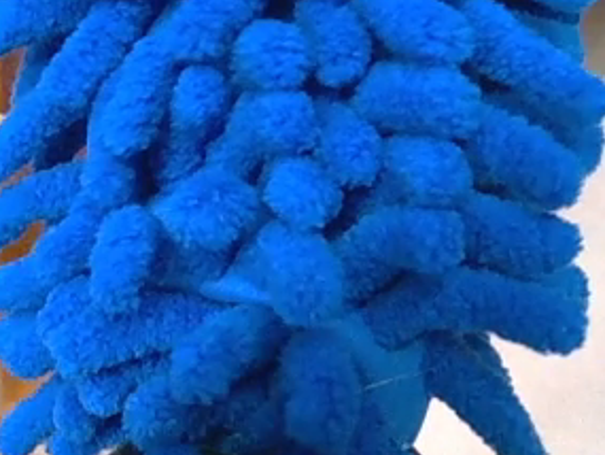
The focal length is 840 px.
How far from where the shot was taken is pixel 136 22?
105 millimetres

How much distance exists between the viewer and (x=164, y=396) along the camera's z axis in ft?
0.33

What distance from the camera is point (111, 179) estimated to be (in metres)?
0.10

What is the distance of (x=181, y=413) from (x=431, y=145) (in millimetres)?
44

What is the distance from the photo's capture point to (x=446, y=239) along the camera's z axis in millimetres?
98

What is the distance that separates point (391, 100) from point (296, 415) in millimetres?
38

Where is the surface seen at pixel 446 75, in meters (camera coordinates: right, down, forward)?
(0.016, -0.017, 0.098)

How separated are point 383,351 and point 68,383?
0.04 m

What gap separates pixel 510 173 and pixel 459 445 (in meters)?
0.39

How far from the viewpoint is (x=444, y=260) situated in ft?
0.32

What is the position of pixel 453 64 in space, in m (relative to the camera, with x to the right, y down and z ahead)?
(0.017, -0.019, 0.099)

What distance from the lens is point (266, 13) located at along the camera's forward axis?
0.10m

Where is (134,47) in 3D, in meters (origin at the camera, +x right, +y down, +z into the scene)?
(-0.020, -0.022, 0.103)

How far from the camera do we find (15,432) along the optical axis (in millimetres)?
119

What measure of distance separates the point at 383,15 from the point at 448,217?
0.02 metres

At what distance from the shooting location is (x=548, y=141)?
0.335 feet

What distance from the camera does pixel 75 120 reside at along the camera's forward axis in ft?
0.36
